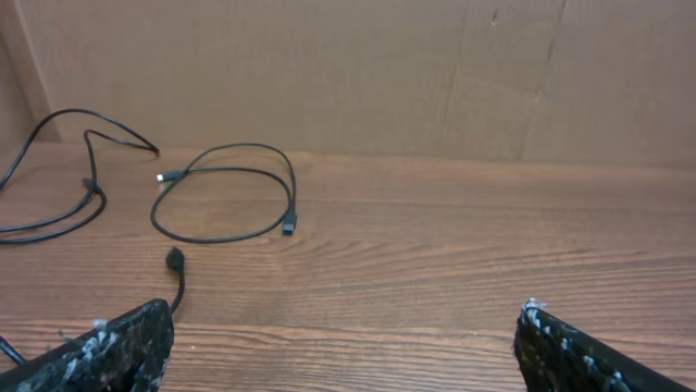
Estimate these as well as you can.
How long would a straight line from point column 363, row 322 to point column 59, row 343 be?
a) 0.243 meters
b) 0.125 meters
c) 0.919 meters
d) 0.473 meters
a)
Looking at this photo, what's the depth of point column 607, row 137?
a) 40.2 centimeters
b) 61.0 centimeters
b)
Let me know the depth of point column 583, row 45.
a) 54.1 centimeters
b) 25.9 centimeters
a)
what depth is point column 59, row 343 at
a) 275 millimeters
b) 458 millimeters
a)
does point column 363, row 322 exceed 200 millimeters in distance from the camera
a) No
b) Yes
b)
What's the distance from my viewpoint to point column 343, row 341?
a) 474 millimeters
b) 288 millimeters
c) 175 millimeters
b)
